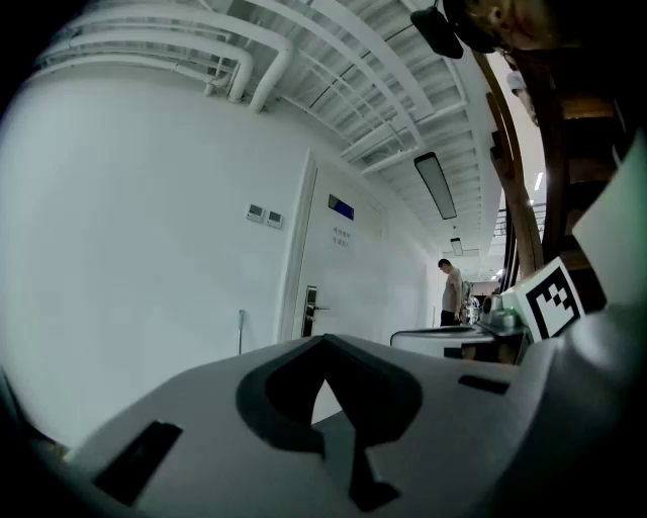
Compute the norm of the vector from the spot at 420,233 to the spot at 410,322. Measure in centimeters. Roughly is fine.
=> Around 157 centimeters, point to point.
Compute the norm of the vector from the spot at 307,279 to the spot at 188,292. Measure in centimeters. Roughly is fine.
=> Around 66 centimeters, point to point.
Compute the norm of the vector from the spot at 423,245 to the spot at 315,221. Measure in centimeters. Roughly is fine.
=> Around 246 centimeters, point to point.
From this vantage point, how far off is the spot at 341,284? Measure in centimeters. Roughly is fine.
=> Estimated at 114 centimeters.
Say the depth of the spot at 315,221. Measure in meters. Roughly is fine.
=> 1.03 meters, roughly.
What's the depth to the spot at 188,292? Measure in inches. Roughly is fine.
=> I'd say 22 inches.
